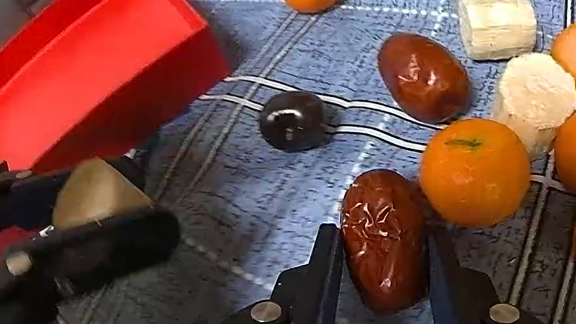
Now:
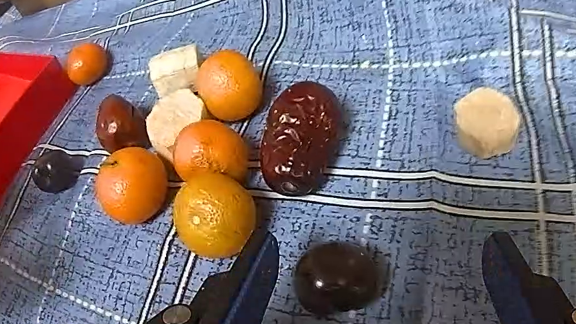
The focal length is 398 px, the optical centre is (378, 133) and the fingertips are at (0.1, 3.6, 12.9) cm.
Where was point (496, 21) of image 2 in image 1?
out of view
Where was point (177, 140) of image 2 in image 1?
[567, 125]
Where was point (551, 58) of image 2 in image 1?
out of view
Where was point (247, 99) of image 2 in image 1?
out of view
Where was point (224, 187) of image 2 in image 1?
out of view
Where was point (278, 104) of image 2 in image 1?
out of view
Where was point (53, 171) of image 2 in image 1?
[306, 122]
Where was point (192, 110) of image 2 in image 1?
[563, 86]
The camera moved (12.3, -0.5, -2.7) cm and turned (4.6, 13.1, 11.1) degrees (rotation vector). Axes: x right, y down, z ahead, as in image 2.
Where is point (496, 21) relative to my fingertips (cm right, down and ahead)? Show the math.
Match in image 1: out of view, so can't triangulate
Depth ~ 18.6 cm
Right of the camera ~ 5.9 cm
Down from the camera ~ -5.5 cm
From the fingertips = (right, down, depth) - fingertips = (5.9, -5.5, 18.6) - (0.1, 3.6, 12.9) = (5.8, -9.1, 5.7) cm
Between the fingers? no
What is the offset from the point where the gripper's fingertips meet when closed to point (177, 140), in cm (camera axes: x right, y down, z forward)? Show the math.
Match in image 1: (567, 125)
Lens distortion: too large to triangulate
Depth ~ 15.5 cm
Right of the camera ~ -8.6 cm
Down from the camera ~ 0.3 cm
From the fingertips = (right, down, depth) - fingertips = (-8.6, 0.3, 15.5) - (0.1, 3.6, 12.9) = (-8.7, -3.3, 2.6) cm
Between the fingers? no
